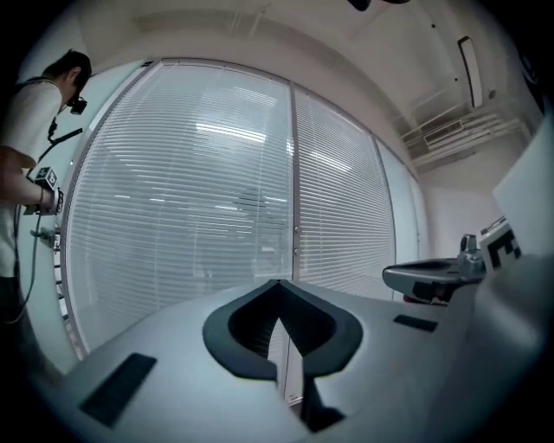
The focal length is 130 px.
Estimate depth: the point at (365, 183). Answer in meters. 0.892 meters.
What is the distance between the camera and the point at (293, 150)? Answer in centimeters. 65.6 centimeters.
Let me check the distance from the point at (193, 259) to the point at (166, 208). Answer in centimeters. 21.3 centimeters.
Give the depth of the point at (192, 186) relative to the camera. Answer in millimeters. 447 millimeters.
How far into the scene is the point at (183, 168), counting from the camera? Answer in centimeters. 43.9 centimeters.
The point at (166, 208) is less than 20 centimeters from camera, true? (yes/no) No.
